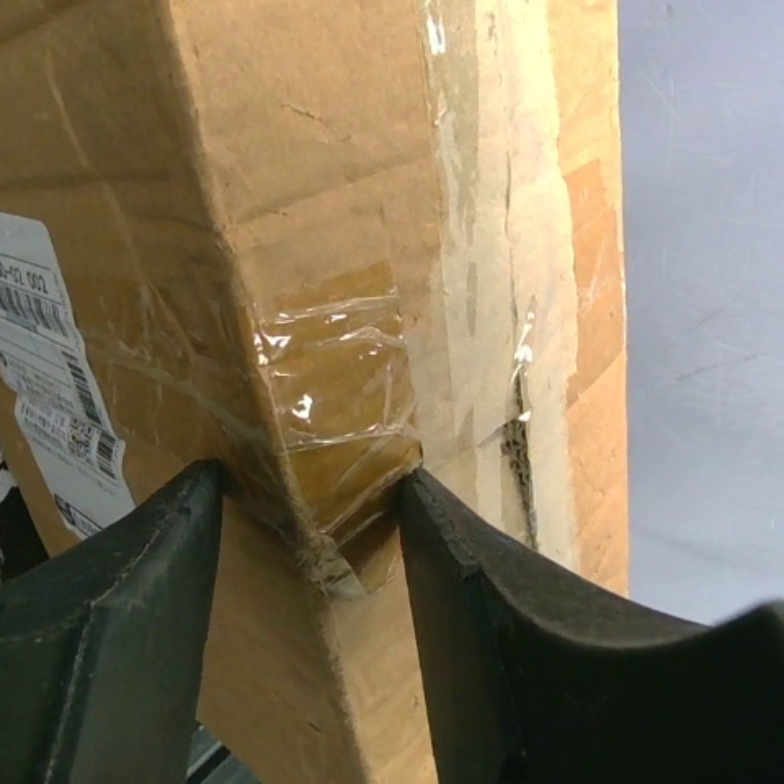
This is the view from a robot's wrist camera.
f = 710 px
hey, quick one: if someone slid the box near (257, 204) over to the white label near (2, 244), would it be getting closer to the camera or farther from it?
farther

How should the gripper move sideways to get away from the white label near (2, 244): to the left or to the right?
right

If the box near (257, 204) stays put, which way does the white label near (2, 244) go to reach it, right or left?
right

